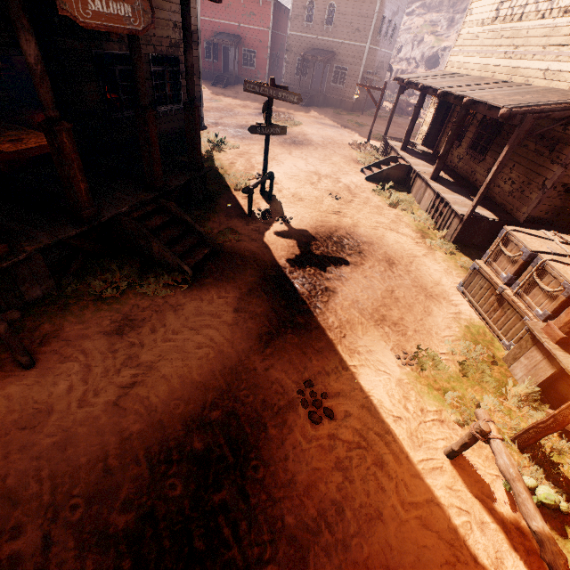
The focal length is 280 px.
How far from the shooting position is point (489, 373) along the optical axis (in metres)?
5.14

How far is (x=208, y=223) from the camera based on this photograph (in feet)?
26.5

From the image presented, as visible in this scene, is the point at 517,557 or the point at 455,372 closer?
the point at 517,557

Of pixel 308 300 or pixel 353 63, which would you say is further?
pixel 353 63

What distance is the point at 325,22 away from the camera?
2500 cm

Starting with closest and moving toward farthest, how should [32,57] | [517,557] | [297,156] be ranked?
[517,557]
[32,57]
[297,156]

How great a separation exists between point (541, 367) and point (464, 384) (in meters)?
1.25

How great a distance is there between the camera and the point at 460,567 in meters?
3.15

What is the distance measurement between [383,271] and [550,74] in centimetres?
790

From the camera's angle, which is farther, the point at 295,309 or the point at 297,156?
the point at 297,156

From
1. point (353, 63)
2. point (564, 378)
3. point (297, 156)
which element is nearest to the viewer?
point (564, 378)

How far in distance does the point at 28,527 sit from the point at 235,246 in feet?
19.1

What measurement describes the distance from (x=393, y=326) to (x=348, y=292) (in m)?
1.22

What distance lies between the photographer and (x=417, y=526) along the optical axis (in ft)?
11.1

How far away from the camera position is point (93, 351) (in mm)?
4527

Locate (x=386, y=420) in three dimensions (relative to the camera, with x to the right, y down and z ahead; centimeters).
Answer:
(155, 206, 433)

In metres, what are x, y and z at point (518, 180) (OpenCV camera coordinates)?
(7.41, -3.32, 9.03)

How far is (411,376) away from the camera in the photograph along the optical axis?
5.03 m

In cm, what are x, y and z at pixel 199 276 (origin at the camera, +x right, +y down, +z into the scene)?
(-188, -19, 629)

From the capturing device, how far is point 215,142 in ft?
43.6

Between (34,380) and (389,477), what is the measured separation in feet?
16.7

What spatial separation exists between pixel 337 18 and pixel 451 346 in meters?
30.5

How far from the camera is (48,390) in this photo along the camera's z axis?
13.1ft
